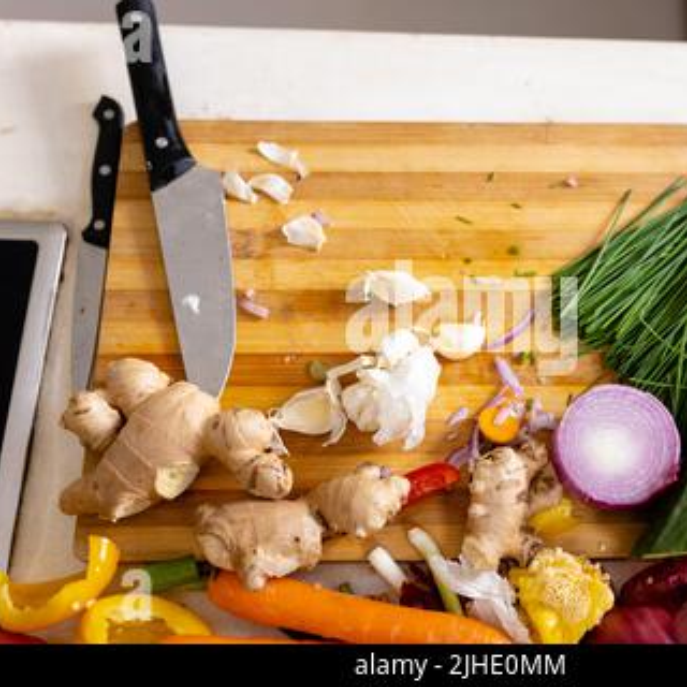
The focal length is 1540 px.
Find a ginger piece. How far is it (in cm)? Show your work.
Location: (164, 443)
Edges: (63, 424), (278, 445)
Span in pixels = √((278 − 63)² + (445 − 424)²) = 216 px
Physical span ≈ 12.6 cm
Distance from the camera = focal length × physical span / span in pixels = 1540 × 12.6 / 216 = 89.8 cm
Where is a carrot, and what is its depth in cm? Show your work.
Location: (344, 615)
Edges: (207, 591), (507, 640)
Span in pixels = √((507 − 207)² + (640 − 591)²) = 304 px
Physical span ≈ 17.8 cm
Distance from the camera = focal length × physical span / span in pixels = 1540 × 17.8 / 304 = 90.2 cm
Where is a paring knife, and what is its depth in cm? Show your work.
Location: (95, 239)
Edges: (78, 387), (112, 99)
Span in pixels = √((112 − 78)² + (387 − 99)²) = 290 px
Physical span ≈ 18.8 cm
Distance from the camera = focal length × physical span / span in pixels = 1540 × 18.8 / 290 = 99.8 cm
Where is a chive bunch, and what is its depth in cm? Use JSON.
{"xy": [666, 293], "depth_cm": 98.5}
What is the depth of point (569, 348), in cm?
98.3
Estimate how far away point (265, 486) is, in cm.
90.1
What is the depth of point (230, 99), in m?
1.063
